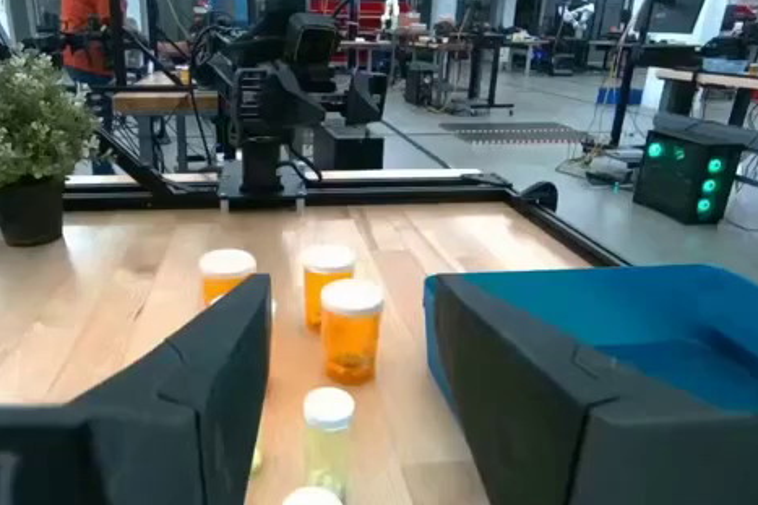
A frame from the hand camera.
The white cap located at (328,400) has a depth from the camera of 0.281 metres.
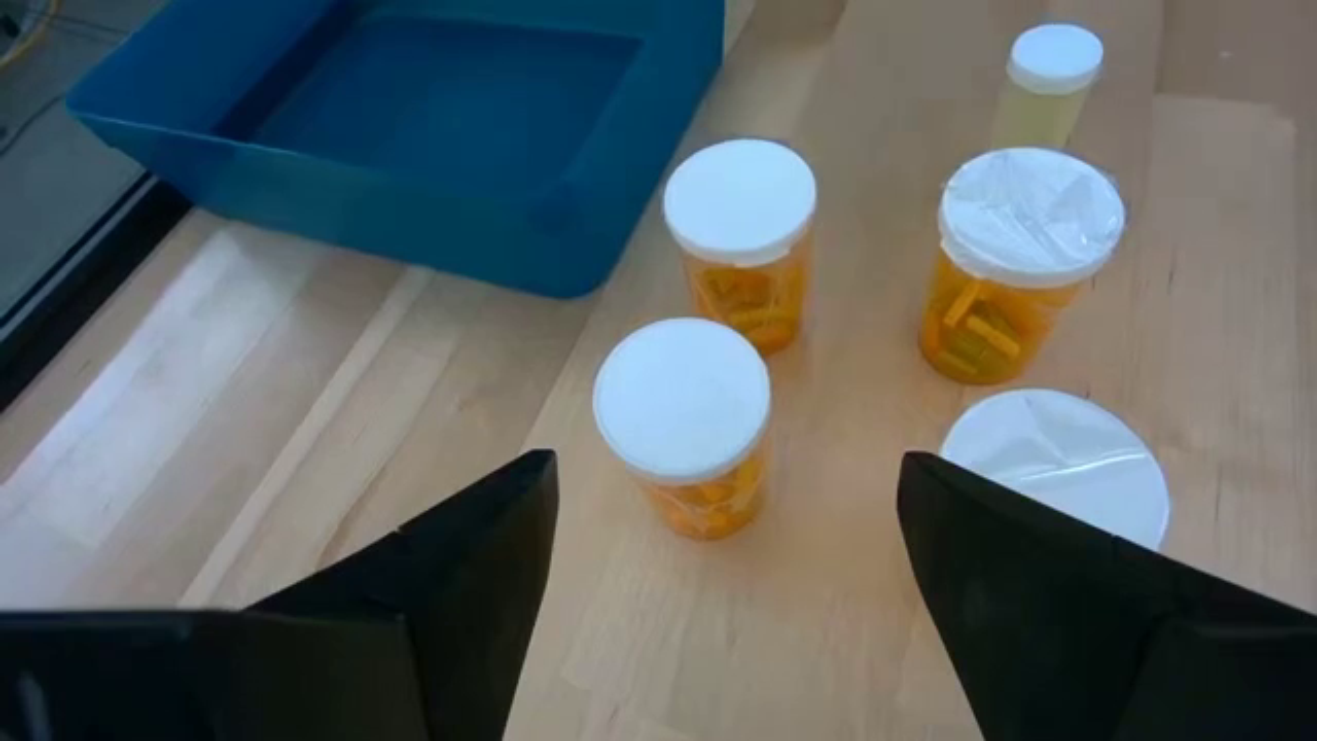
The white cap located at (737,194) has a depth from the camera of 0.200 metres.
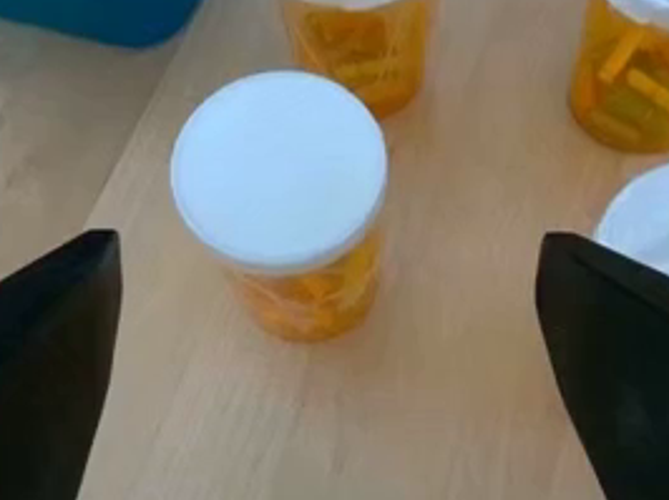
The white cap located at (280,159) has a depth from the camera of 0.169 metres.
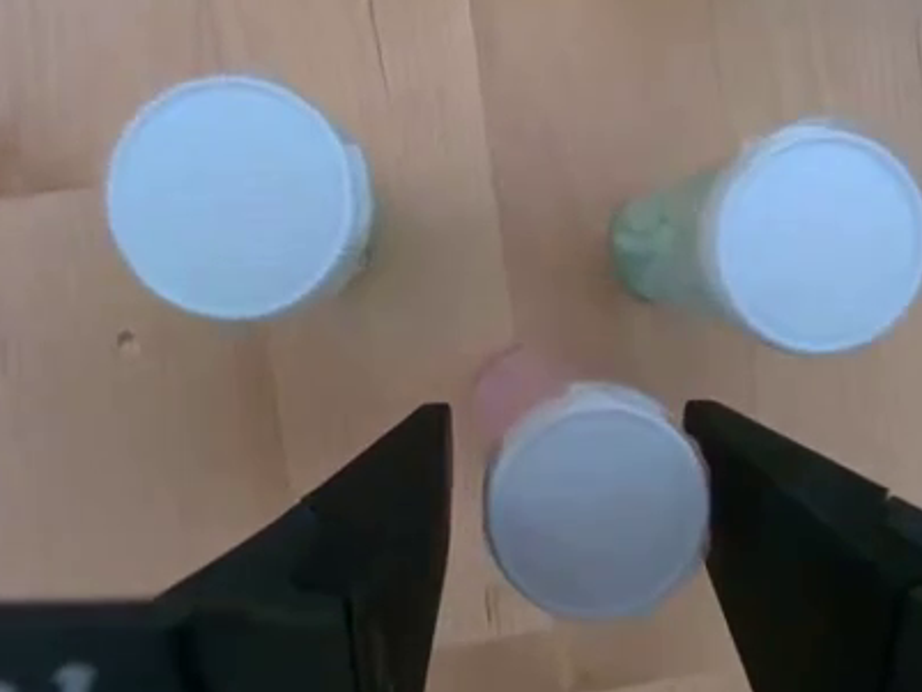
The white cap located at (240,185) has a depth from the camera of 0.078 metres.
